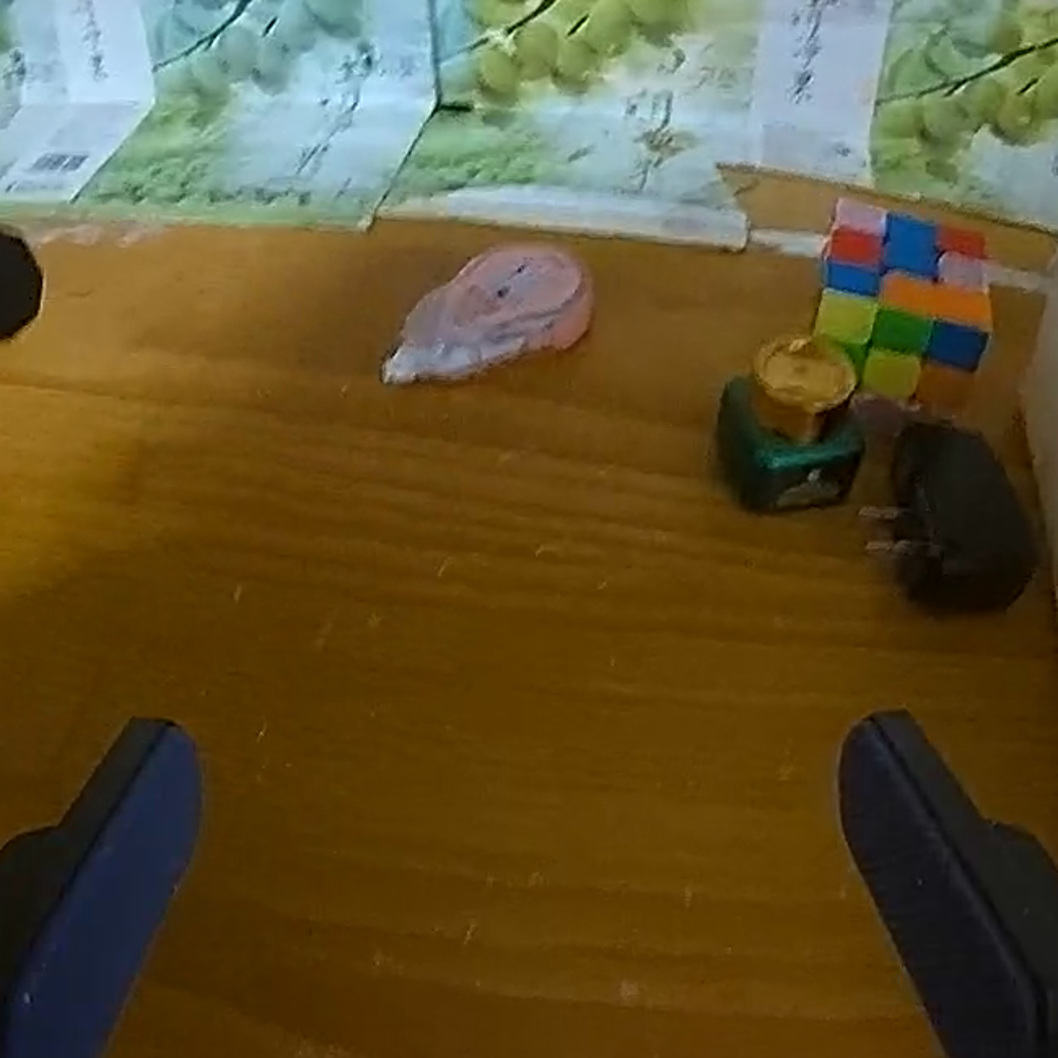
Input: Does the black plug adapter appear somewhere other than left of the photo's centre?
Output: Yes.
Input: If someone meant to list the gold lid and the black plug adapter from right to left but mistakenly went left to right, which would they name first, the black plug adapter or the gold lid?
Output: The gold lid.
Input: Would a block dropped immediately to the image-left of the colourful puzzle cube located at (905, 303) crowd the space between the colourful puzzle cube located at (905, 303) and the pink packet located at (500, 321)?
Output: Yes.
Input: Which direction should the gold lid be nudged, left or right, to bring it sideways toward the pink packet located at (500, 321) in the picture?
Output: Left.
